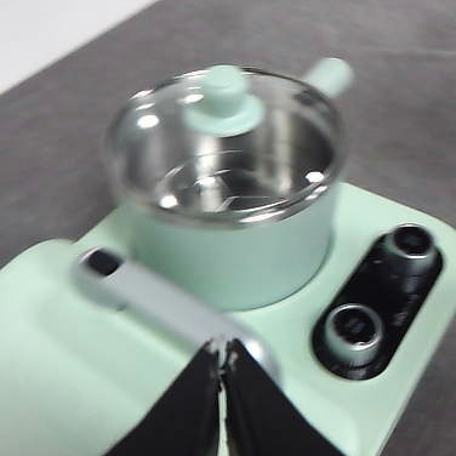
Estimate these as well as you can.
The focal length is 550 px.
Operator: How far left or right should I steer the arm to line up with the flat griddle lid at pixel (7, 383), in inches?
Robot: 4.7 inches left
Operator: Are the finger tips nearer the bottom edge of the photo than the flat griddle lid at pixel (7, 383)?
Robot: no
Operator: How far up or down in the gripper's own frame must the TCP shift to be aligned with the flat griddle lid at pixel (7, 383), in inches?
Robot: 4.7 inches down
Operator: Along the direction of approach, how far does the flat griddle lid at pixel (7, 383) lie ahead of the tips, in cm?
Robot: 14.5 centimeters
